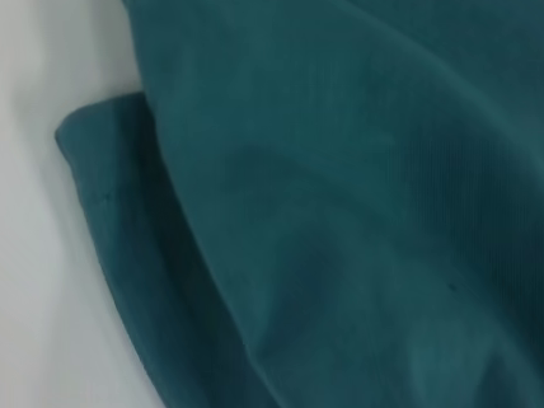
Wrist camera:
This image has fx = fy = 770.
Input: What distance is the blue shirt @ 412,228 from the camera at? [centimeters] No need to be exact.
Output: The blue shirt @ 412,228 lies at roughly 22 centimeters from the camera.
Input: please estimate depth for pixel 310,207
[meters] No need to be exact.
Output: Pixel 310,207 has a depth from the camera of 0.21 meters.
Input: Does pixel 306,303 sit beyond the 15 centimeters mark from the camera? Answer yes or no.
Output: yes
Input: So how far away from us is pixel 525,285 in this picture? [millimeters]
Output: Pixel 525,285 appears at a camera distance of 223 millimeters.
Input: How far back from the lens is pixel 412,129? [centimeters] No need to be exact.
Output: The z-distance from the camera to pixel 412,129 is 23 centimeters.
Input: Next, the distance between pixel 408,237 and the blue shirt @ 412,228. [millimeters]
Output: Pixel 408,237 and the blue shirt @ 412,228 sit about 3 millimeters from each other.
